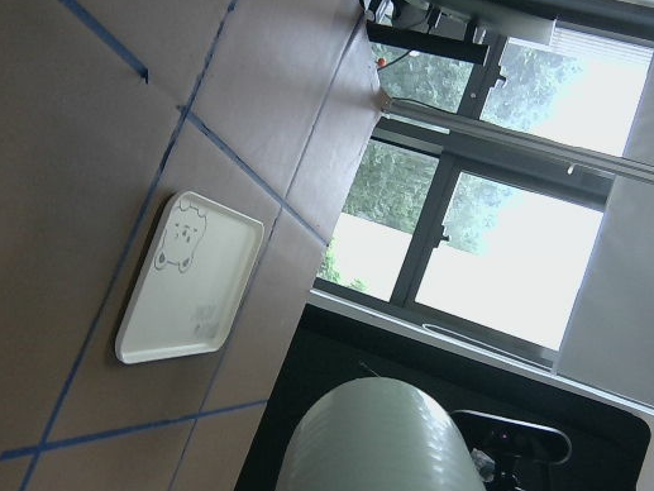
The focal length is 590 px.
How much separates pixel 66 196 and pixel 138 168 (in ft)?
0.347

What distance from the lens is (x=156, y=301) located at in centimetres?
78.1

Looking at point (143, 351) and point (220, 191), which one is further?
point (220, 191)

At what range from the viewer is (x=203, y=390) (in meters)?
0.978

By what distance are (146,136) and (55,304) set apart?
20.1cm

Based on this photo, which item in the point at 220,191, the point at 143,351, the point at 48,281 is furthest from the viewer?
the point at 220,191

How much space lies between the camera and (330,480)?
134 millimetres

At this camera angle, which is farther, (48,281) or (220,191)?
(220,191)

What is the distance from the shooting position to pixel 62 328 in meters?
0.633

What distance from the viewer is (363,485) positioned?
5.11 inches

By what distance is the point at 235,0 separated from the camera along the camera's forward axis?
72.6 cm

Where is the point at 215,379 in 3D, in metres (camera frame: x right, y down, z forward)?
(-0.188, 0.225, 0.995)

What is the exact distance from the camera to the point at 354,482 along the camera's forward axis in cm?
13.1

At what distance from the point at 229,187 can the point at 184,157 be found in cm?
13.9

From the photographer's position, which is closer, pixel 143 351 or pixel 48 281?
pixel 48 281

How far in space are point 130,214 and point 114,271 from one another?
2.70 inches

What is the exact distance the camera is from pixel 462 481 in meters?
0.137

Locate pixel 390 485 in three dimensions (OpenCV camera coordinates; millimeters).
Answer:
(14, 53, 129)

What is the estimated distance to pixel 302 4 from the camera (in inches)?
35.12

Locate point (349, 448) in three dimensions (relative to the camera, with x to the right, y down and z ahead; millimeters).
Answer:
(6, 49, 142)

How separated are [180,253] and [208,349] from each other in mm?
217

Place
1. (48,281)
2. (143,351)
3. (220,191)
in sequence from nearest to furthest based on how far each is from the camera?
(48,281), (143,351), (220,191)

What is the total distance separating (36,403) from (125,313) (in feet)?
0.470
